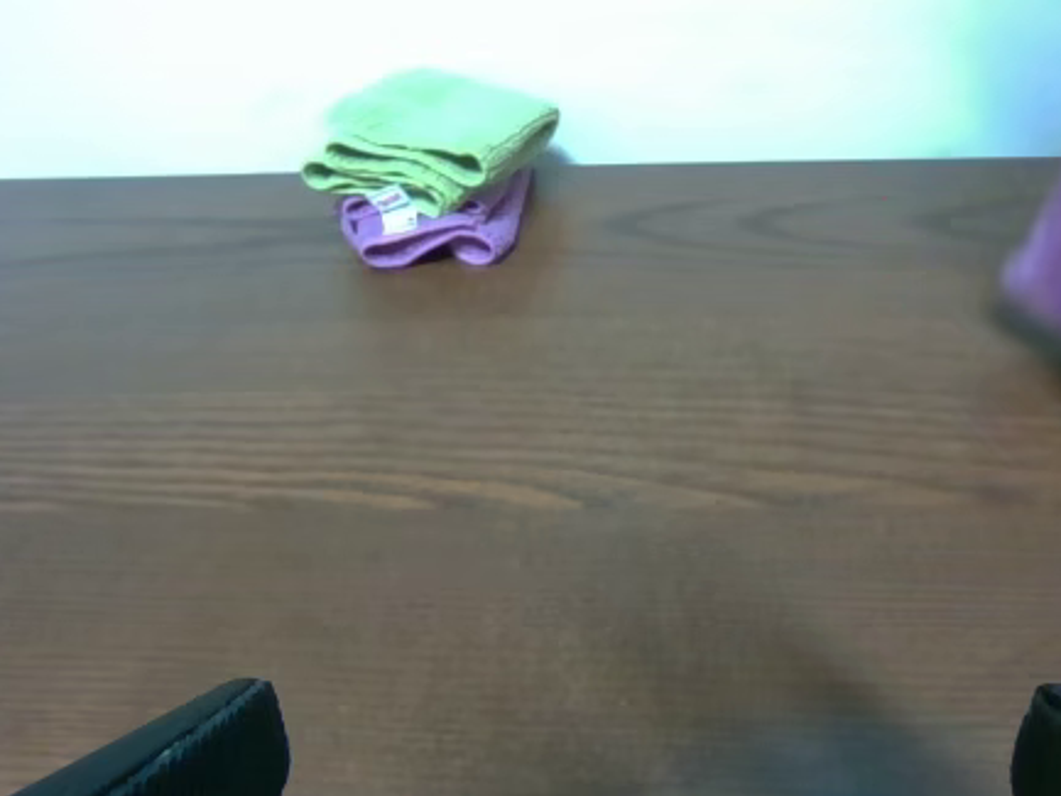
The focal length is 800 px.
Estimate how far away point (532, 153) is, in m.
0.513
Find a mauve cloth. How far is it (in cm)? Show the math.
Pixel: (476, 231)
Edge pixels: (349, 241), (521, 214)
Apparent span = sqrt((521 - 349)**2 + (241 - 214)**2) = 174 px
Actual span ~ 10.3 cm
Distance from the camera = focal length * actual span / apparent span = 800 * 10.3 / 174 = 47.4 cm
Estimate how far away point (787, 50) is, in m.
0.549
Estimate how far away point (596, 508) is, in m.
0.324
